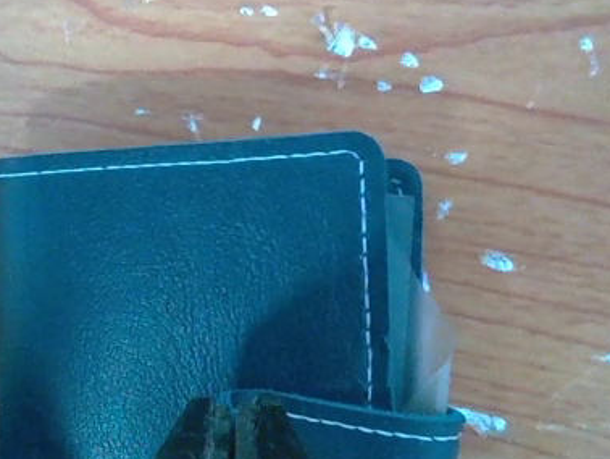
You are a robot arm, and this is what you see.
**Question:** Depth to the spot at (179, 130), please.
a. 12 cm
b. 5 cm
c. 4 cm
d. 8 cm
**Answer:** a.

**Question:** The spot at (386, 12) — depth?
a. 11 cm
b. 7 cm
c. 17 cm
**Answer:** a.

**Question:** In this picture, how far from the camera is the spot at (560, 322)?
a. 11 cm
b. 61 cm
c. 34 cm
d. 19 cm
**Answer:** a.

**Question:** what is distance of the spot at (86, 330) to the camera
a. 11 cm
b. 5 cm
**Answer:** a.

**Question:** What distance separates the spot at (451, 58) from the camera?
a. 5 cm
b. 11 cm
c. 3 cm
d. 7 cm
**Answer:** b.

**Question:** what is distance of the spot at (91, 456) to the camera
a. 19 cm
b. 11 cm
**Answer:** b.

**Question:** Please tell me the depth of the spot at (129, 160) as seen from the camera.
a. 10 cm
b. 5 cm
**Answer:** a.

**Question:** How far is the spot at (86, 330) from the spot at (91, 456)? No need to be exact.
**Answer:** 2 cm

